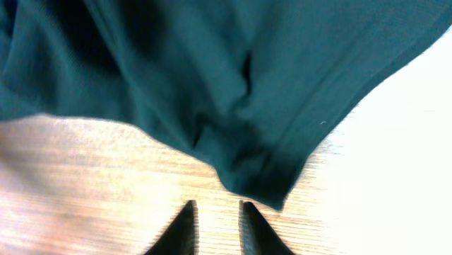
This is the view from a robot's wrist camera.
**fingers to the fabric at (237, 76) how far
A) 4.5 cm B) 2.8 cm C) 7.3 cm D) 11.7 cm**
C

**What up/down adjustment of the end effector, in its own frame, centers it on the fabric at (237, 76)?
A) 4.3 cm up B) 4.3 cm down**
A

